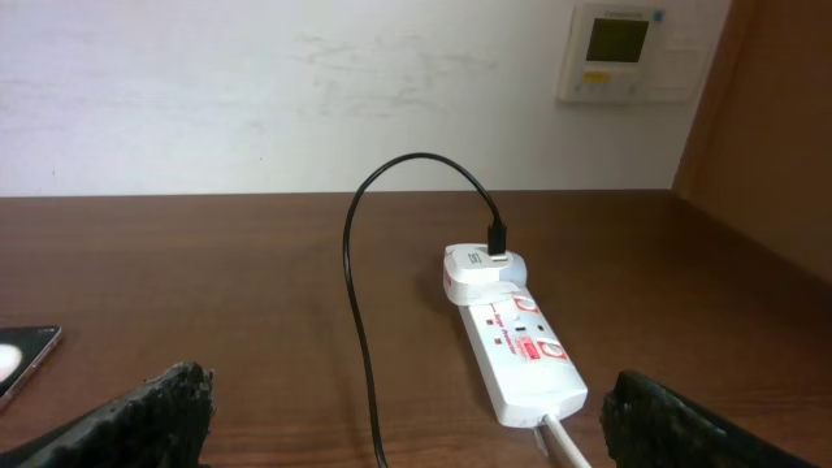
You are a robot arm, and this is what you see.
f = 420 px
Robot self-check: advance 11 inches in gripper direction; still short of the phone?
No.

For alignment with the phone, would you move the gripper left or right?
Left.

